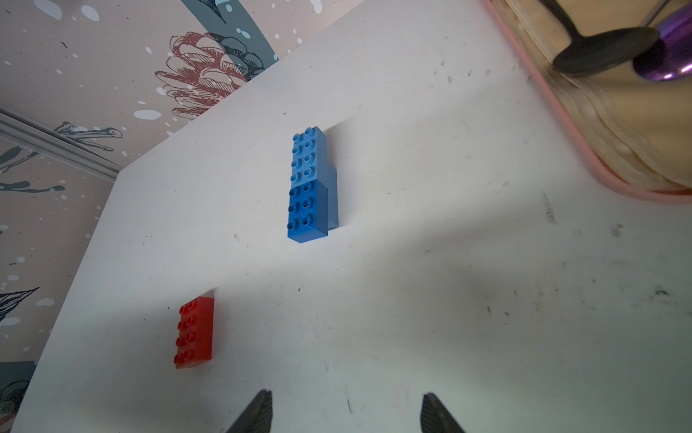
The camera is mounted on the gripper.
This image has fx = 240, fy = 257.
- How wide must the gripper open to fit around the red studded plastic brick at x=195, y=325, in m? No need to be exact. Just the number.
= 0.04
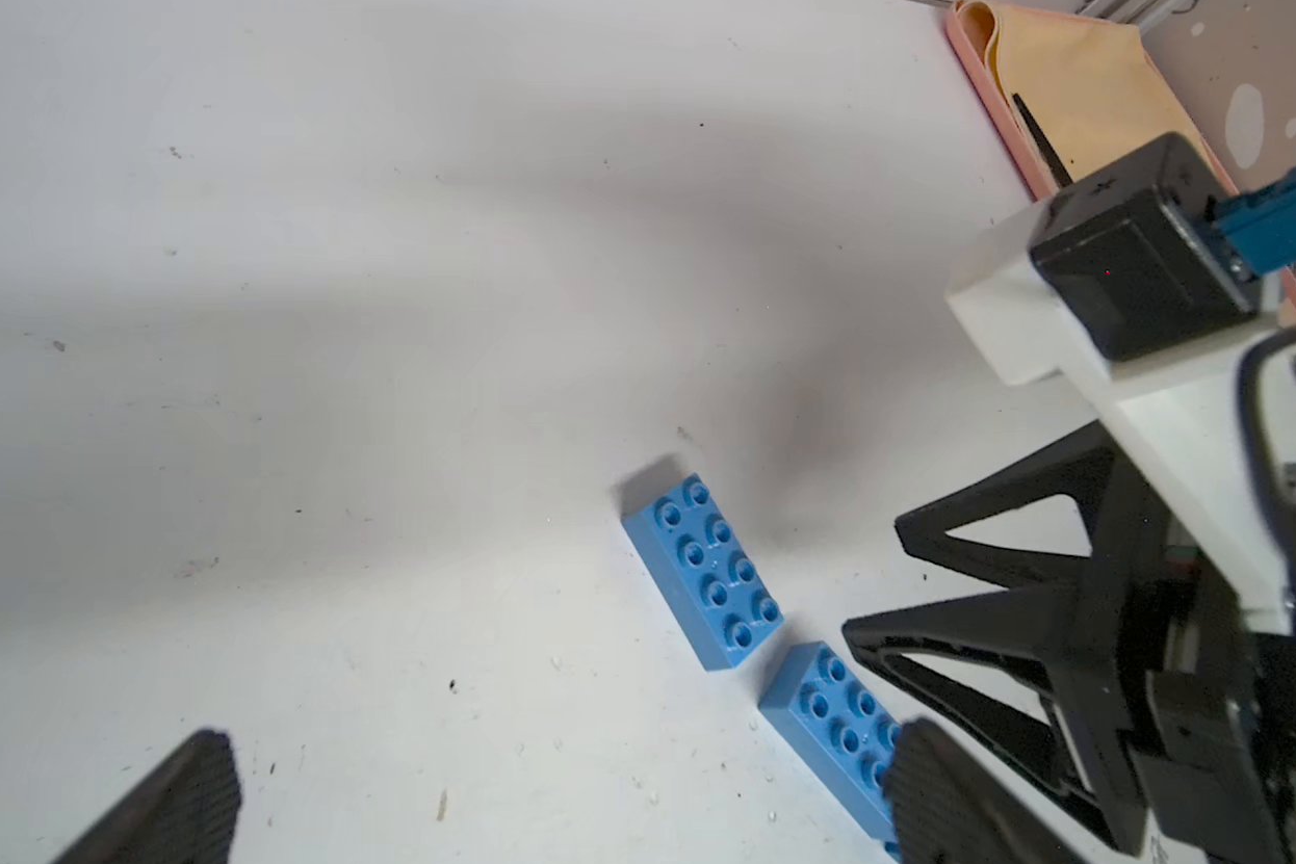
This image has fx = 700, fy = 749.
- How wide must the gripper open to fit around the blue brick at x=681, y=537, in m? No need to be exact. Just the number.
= 0.03
